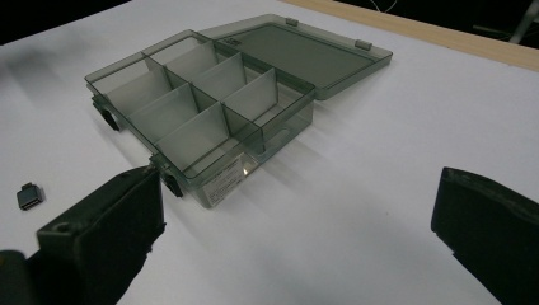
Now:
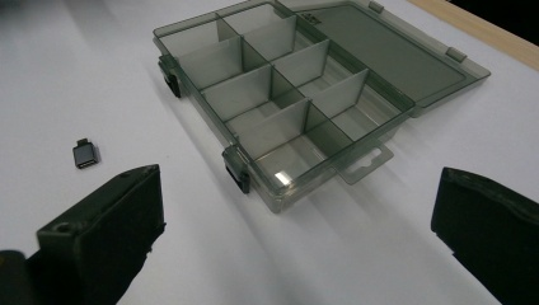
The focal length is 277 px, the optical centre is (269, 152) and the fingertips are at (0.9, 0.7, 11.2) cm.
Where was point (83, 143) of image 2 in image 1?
[27, 187]
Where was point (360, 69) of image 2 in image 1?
[267, 70]
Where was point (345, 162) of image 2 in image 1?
[257, 146]
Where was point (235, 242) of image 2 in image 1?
[172, 241]
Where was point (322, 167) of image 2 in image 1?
[233, 153]
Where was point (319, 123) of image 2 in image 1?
[244, 125]
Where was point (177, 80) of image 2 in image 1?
[111, 114]
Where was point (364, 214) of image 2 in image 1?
[290, 192]
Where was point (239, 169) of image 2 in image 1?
[163, 173]
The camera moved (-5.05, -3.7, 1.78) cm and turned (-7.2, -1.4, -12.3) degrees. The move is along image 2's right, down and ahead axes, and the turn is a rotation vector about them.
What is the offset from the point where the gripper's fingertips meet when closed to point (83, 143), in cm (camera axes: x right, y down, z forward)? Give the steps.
Match in image 1: (27, 187)
Lens distortion: small
Corrected for the turn = (27, 187) rotated by (7.2, 1.4, 12.3) degrees = (40, 101)
Disparity in x = 40 - 83 = -43 px
Pixels from centre = 40 - 269 = -229 px
Depth = (focal length * move right - pixels from centre * move ahead) / disparity = (277 * (-5.05) - (-229) * 1.78) / (-43) = (-1398.85 - (-407.62)) / (-43) = -991.23 / (-43) = 23.1 cm
Right of the camera = (x - centre x) * depth / focal length = (83 - 269) * 23.1 / 277 = -15.5 cm
Down from the camera = (y - centre y) * depth / focal length = (143 - 152) * 23.1 / 277 = -0.8 cm
Offset = (right, down, depth) - fingertips = (-15.5, -0.8, 23.1) - (0.9, 0.7, 11.2) = (-16.4, -1.5, 11.9) cm
Is that point where the fingertips would close? no
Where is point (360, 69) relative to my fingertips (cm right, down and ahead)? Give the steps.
Match in image 1: (267, 70)
Lens distortion: small
Corrected for the turn = (267, 70) rotated by (7.2, 1.4, 12.3) degrees = (296, 33)
Disparity in x = 296 - 360 = -64 px
Pixels from centre = 296 - 269 = 27 px
Depth = (focal length * move right - pixels from centre * move ahead) / disparity = (277 * (-5.05) - 27 * 1.78) / (-64) = (-1398.85 - 48.06) / (-64) = -1446.91 / (-64) = 22.6 cm
Right of the camera = (x - centre x) * depth / focal length = (360 - 269) * 22.6 / 277 = 7.4 cm
Down from the camera = (y - centre y) * depth / focal length = (69 - 152) * 22.6 / 277 = -6.8 cm
Offset = (right, down, depth) - fingertips = (7.4, -6.8, 22.6) - (0.9, 0.7, 11.2) = (6.5, -7.5, 11.4) cm
Is that point where the fingertips would close? no
